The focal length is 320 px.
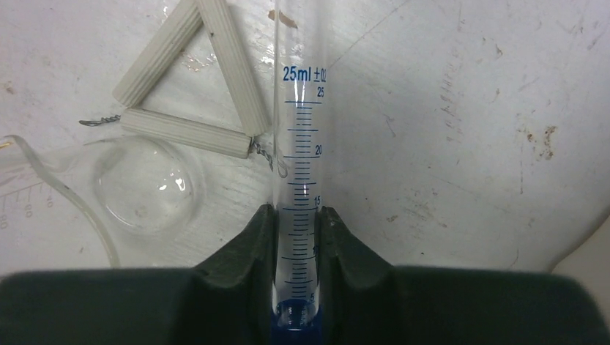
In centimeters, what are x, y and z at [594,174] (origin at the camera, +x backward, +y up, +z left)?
(-14.4, -0.1, -13.3)

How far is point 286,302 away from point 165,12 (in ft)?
0.427

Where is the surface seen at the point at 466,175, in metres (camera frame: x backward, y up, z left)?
(-0.145, -0.001, -0.074)

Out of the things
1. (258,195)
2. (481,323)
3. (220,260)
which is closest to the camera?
(481,323)

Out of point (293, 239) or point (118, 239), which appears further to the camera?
point (118, 239)

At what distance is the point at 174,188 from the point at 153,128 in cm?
2.9

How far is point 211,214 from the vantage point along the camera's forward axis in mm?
152

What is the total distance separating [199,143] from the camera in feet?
0.456

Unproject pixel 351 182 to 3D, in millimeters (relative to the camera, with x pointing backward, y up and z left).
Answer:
(-147, -5, -22)

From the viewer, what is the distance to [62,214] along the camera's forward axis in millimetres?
154

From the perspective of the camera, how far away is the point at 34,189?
0.494 feet

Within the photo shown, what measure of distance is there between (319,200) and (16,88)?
142mm

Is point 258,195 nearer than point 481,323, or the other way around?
point 481,323

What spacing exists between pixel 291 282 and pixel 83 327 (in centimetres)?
10.8

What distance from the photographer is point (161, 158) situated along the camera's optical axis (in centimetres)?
14.5

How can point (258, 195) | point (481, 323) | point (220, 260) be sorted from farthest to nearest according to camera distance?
point (258, 195), point (220, 260), point (481, 323)

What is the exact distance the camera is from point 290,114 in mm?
127

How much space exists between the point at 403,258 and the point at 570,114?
3.85 inches

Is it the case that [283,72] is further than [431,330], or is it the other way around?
[283,72]

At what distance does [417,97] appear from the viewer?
0.136m

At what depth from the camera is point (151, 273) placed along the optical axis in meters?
0.036

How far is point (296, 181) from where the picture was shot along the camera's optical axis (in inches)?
5.14

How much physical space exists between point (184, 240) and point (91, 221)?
46 mm
